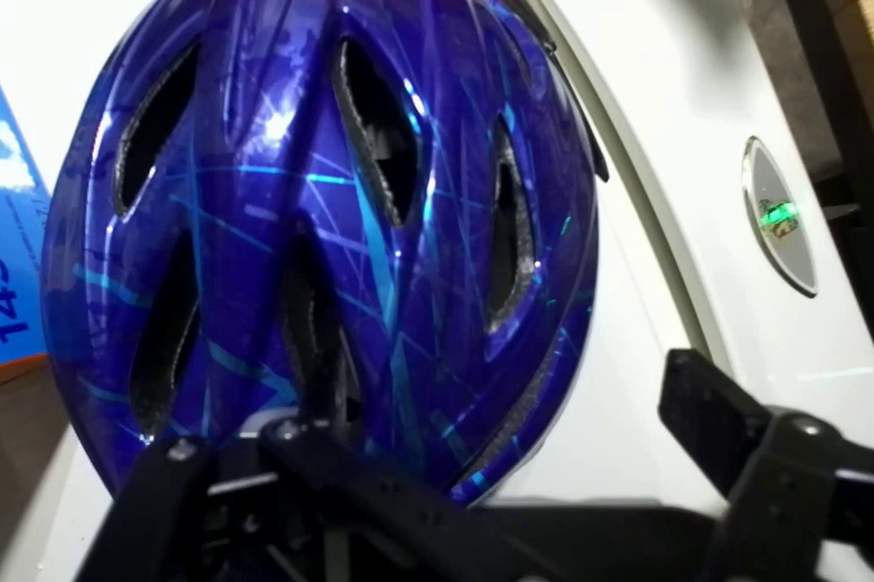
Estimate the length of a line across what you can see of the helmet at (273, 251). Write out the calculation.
Physical size ≈ 16.9 cm
Edges: (44, 251), (596, 251)
Size in the image = 596 - 44 = 552 px
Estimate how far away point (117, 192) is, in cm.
16.9
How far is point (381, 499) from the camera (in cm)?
8.8
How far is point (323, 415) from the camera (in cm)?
12.5
